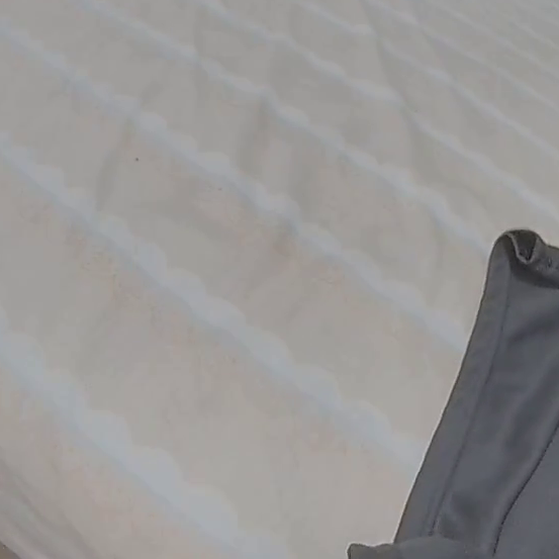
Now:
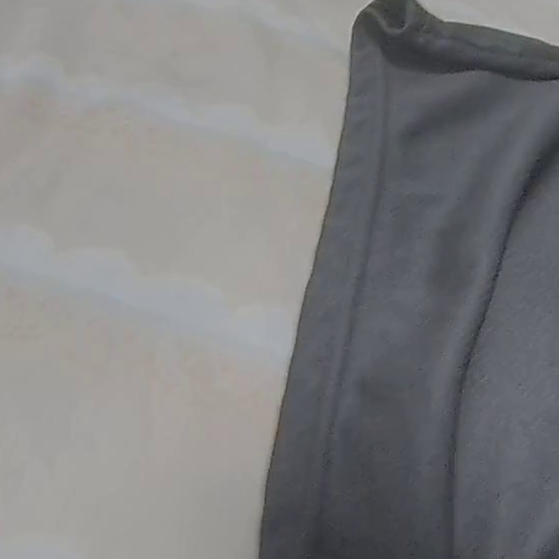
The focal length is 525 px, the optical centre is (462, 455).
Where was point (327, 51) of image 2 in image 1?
[476, 253]
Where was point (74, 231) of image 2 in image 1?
[306, 353]
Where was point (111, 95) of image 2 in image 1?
[334, 252]
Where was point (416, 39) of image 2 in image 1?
[535, 267]
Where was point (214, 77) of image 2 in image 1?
[402, 259]
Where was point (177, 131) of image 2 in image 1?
[375, 298]
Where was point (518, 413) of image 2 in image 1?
[535, 535]
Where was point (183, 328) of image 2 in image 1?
[365, 437]
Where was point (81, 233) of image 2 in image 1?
[311, 355]
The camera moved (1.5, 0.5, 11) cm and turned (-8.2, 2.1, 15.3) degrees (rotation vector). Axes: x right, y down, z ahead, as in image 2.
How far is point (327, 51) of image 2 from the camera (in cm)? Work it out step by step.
Match in image 1: (476, 253)
Lens distortion: too large to triangulate
Estimated depth ≈ 18.4 cm
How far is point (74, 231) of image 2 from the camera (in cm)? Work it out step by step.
Match in image 1: (306, 353)
Lens distortion: too large to triangulate
Estimated depth ≈ 12.6 cm
